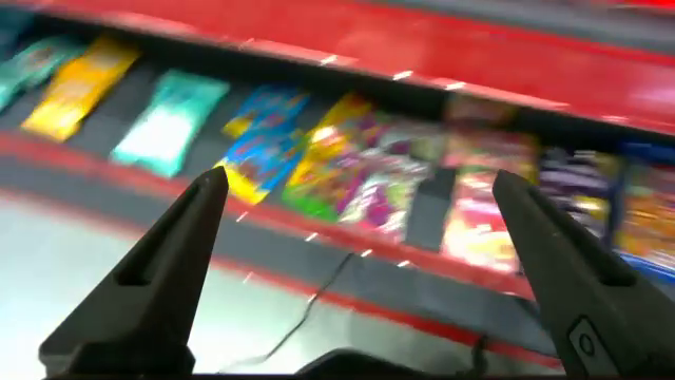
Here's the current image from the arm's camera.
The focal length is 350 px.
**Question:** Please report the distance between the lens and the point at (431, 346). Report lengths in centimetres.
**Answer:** 93.3 cm

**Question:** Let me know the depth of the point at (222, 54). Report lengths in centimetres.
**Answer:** 71.9 cm

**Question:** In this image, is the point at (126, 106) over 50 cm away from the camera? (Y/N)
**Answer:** Y

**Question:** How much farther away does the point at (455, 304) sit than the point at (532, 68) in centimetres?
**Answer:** 69.3 cm

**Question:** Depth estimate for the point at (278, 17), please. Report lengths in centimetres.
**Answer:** 22.6 cm

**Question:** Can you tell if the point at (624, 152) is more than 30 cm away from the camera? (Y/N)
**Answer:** Y

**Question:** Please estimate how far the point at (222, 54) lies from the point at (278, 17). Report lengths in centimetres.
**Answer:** 56.3 cm

